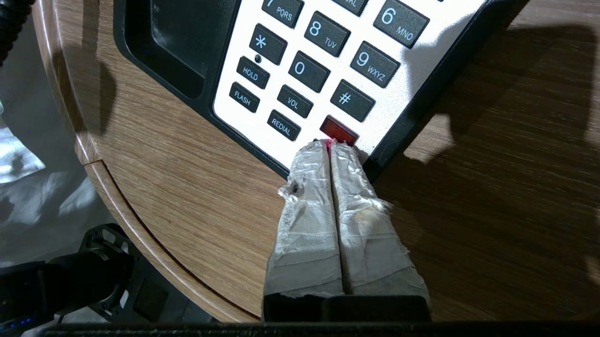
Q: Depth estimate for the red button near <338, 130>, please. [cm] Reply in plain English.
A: The distance between the lens and the red button near <338, 130> is 11.6 cm.
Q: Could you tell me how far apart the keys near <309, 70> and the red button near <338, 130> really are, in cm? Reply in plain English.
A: distance from the keys near <309, 70> to the red button near <338, 130> is roughly 2.5 cm
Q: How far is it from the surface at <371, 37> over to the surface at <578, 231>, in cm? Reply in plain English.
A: The segment joining the surface at <371, 37> and the surface at <578, 231> has a length of 10.8 cm.
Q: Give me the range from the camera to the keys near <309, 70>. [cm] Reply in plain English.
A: From where the picture was taken, the keys near <309, 70> is about 11.1 cm away.
